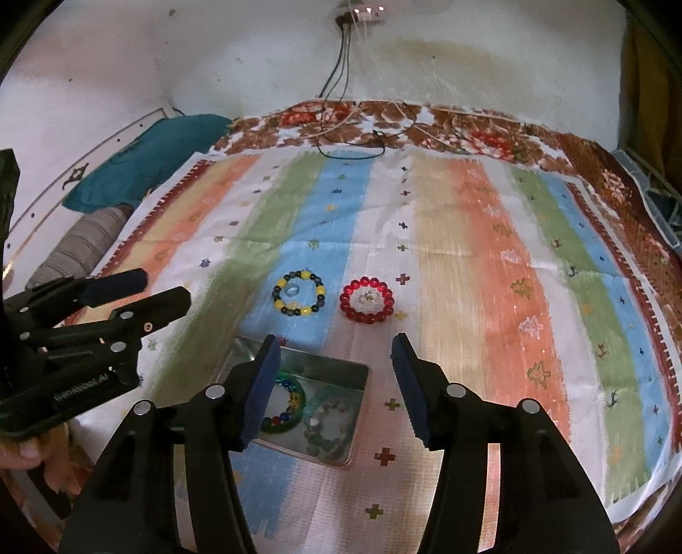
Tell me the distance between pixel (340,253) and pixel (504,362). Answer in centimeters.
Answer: 27.9
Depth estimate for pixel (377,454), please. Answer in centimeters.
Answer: 20.9
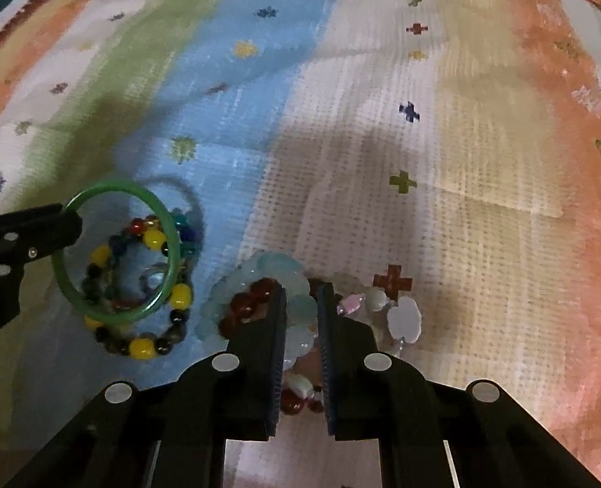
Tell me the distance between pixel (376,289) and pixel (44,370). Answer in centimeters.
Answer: 20.7
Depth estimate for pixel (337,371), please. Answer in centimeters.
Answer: 7.9
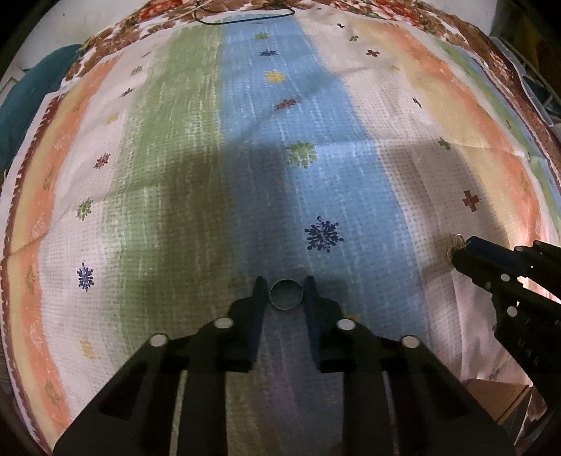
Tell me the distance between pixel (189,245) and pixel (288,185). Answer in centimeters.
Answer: 7.4
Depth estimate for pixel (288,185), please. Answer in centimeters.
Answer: 13.8
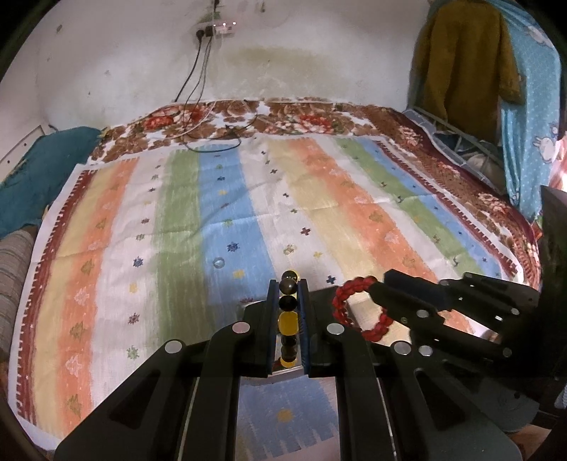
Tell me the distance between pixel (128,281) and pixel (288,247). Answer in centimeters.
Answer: 30.1
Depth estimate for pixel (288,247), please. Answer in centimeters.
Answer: 39.8
